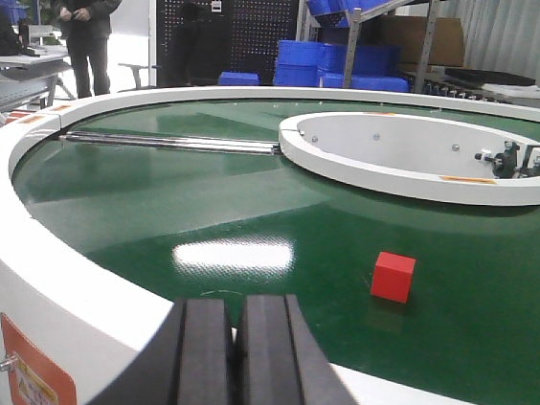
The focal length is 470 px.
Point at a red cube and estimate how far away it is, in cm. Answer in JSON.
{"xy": [393, 277], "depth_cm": 46.5}
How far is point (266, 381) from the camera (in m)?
0.09
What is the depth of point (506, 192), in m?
0.73
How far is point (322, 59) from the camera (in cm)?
359.6
